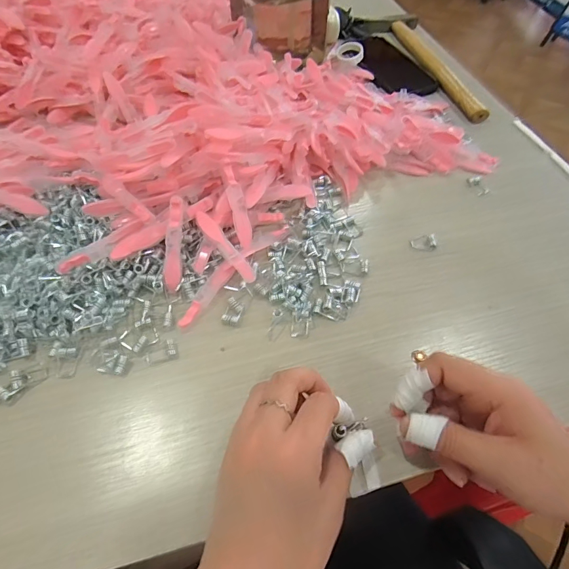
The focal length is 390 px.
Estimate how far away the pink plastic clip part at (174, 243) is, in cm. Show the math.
Edges: (176, 196), (172, 291)
Physical span ≈ 7.9 cm
Span in pixels = √((176 - 172)² + (291 - 196)²) = 95 px
Distance = focal length · physical span / span in pixels = 390 · 7.9 / 95 = 32.4 cm
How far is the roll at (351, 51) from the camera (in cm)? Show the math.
Edges: (335, 53), (364, 53)
Physical span ≈ 4.0 cm
Span in pixels = 364 - 335 = 29 px
Distance = focal length · physical span / span in pixels = 390 · 4.0 / 29 = 53.8 cm
